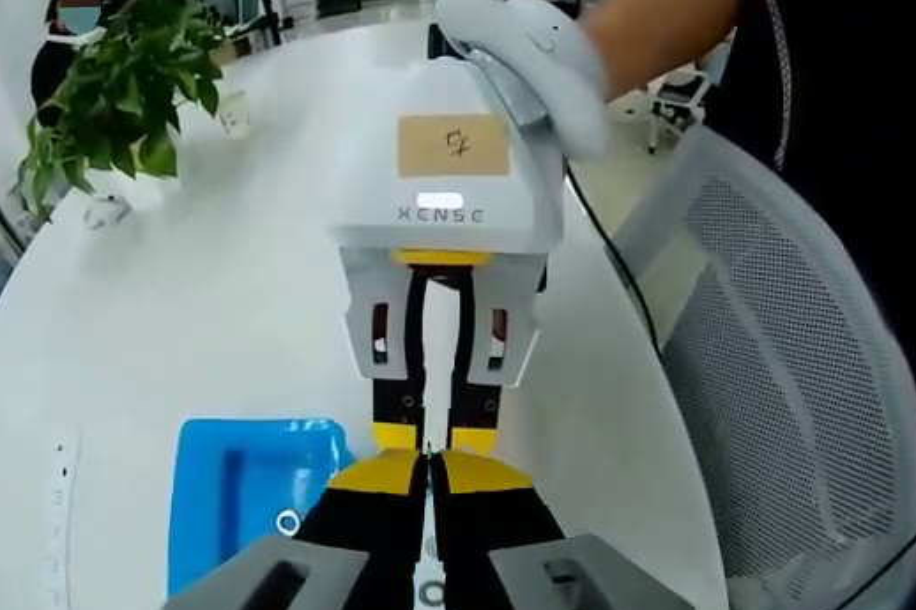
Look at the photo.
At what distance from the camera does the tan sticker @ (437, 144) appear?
approximately 8.0 cm
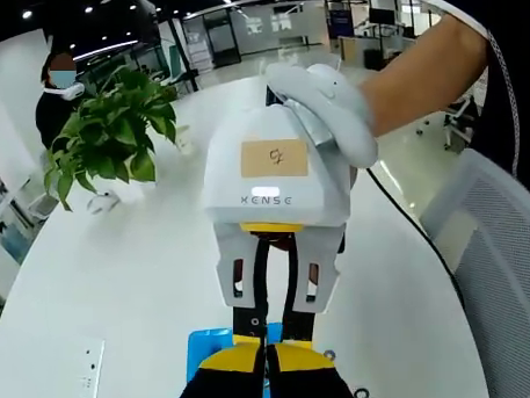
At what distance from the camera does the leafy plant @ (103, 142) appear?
approximately 39.6 cm
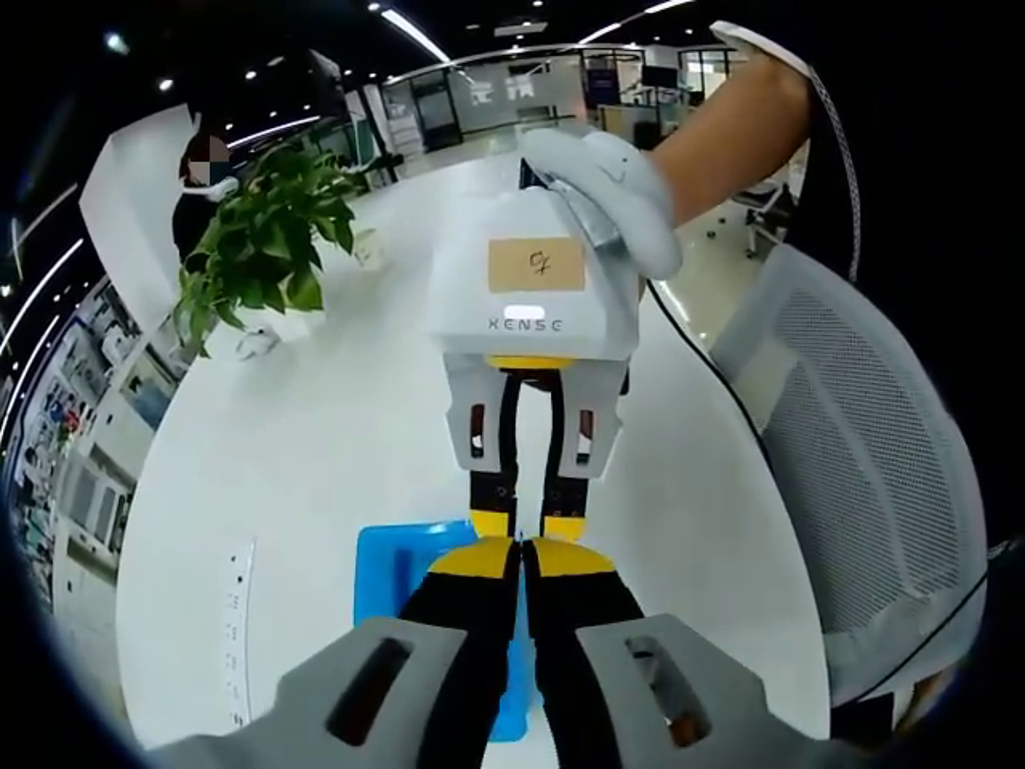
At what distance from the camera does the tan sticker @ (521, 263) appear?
approximately 8.4 cm
